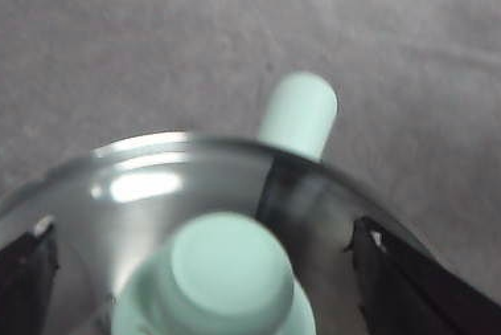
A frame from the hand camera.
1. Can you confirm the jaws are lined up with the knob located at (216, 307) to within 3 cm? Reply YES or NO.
YES
